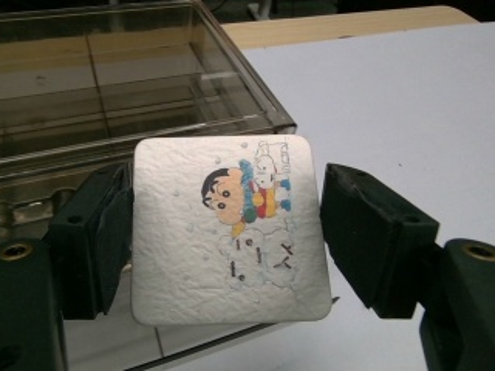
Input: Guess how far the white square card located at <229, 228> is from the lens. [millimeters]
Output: ~93 mm.
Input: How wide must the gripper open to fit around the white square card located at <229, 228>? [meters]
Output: ~0.053 m.
